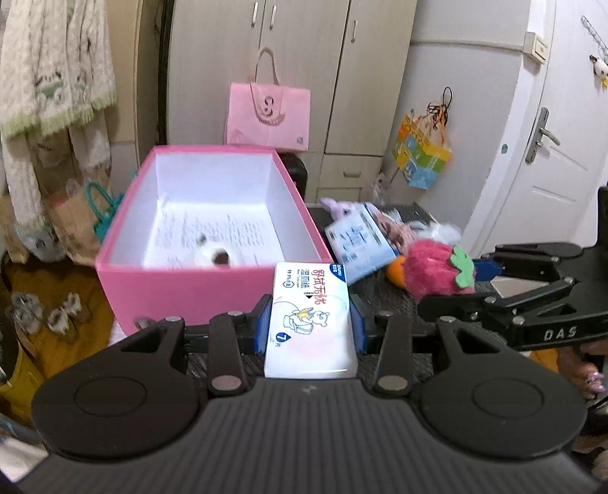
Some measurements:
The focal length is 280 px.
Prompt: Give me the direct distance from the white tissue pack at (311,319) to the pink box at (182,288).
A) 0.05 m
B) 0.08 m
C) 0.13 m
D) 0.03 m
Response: C

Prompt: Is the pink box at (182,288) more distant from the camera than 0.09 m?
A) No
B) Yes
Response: B

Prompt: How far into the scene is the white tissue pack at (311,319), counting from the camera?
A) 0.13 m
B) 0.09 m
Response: A

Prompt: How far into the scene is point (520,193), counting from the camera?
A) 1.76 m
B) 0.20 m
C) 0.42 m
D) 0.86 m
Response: D

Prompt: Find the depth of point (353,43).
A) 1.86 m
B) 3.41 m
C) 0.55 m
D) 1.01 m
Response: D

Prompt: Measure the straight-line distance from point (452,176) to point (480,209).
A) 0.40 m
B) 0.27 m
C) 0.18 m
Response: C

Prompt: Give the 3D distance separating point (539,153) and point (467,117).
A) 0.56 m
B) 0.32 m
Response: B

